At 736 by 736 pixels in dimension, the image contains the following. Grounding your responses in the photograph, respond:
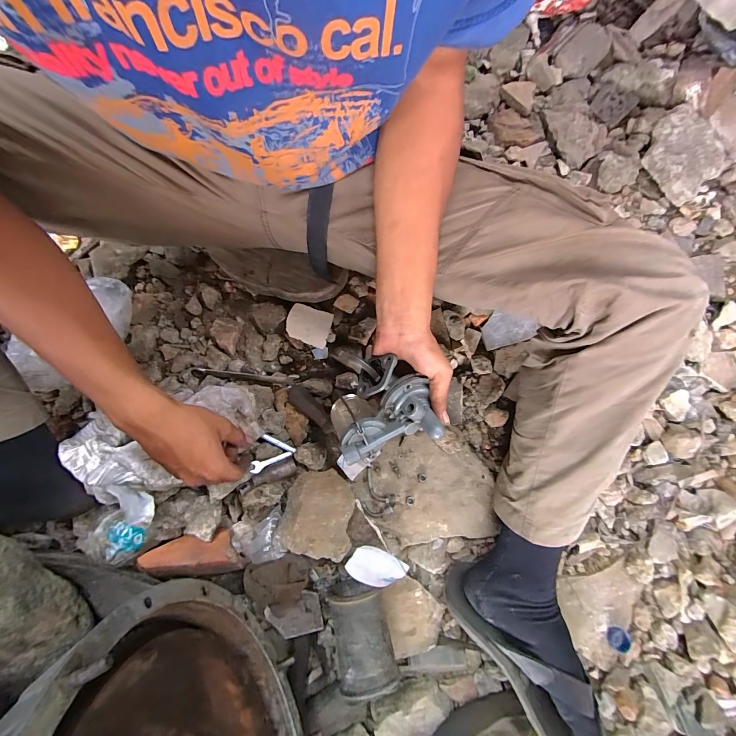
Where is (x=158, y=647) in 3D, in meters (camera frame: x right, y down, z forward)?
(-0.186, 0.249, 0.297)

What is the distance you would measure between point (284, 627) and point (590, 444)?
18.28 inches

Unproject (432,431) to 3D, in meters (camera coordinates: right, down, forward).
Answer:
(0.068, 0.067, 0.351)

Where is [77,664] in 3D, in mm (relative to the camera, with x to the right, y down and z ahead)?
(-192, 196, 221)

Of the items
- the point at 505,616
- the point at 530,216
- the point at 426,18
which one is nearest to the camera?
the point at 426,18

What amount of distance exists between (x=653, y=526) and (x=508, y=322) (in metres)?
0.393

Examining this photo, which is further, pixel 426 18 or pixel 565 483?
pixel 565 483

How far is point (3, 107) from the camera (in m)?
0.282

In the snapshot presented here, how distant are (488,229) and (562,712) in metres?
0.561

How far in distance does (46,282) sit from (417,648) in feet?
2.043

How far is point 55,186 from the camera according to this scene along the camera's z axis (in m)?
0.314

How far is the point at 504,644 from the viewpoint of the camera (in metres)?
0.435

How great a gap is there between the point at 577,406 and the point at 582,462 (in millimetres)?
71

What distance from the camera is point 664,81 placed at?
61.1 cm

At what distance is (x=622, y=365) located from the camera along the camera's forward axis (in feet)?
1.122

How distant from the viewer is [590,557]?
0.520 metres

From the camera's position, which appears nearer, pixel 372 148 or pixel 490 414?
pixel 372 148

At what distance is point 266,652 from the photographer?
40.2 cm

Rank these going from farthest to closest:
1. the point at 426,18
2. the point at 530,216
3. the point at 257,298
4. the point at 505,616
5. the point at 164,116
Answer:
the point at 257,298 > the point at 505,616 > the point at 530,216 > the point at 164,116 > the point at 426,18

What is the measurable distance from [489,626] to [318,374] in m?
0.433

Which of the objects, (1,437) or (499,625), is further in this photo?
(499,625)

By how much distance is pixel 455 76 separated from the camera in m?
0.291

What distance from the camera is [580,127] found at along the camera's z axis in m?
0.599
